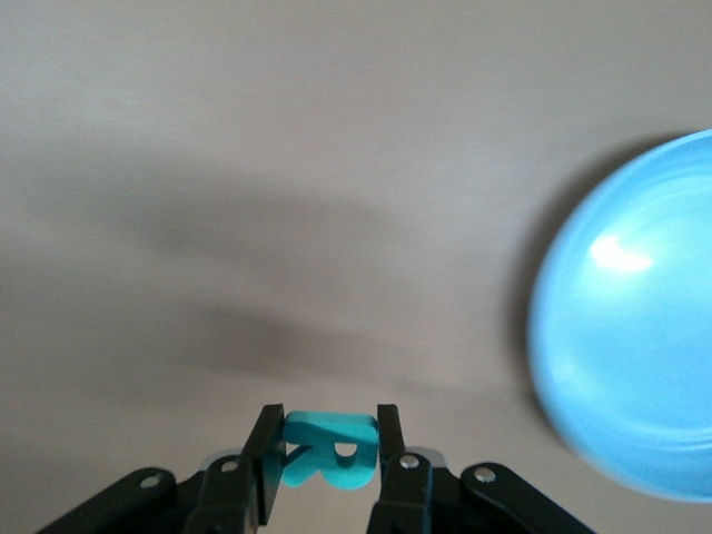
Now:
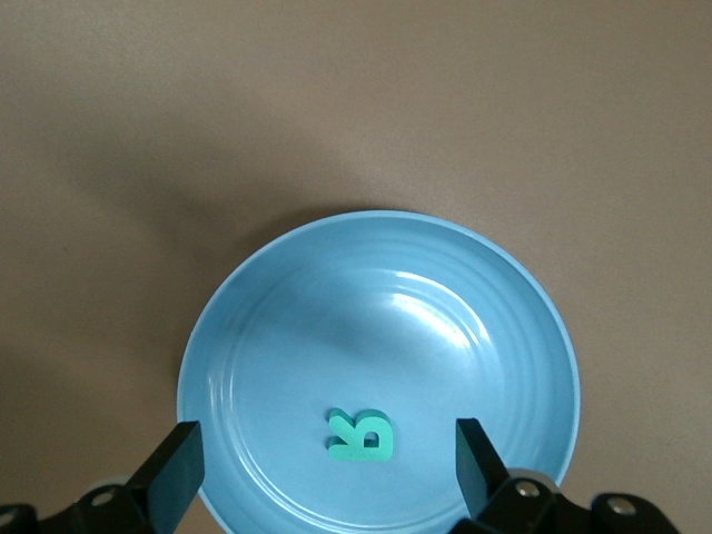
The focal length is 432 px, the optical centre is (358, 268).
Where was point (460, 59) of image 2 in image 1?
out of view
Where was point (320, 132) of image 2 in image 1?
[572, 90]
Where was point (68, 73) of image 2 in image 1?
[335, 114]
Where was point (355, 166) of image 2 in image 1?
[612, 110]
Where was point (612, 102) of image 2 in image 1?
out of view
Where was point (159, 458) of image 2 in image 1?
on the gripper
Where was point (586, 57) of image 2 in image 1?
out of view
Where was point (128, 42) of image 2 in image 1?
[379, 68]
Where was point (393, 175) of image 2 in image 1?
[649, 106]
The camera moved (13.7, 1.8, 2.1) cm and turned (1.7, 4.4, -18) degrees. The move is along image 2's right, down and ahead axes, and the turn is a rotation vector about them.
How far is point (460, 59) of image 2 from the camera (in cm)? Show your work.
Same point in image 1: out of view, so can't triangulate
Depth by eye ≈ 21.5 cm
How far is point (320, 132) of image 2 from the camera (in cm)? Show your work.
Same point in image 1: (572, 90)
Lens distortion: small
With the camera's turn undone = (572, 90) rotated by (-1.7, -4.4, 18) degrees = (571, 177)
Parallax in x = 571 - 320 = 251 px
Pixels from centre = 571 - 358 = 213 px
Depth = (focal length * move right - pixels from centre * move ahead) / parallax = (432 * 13.7 - 213 * 2.1) / 251 = (5918.4 - 447.3) / 251 = 5471.1 / 251 = 21.8 cm
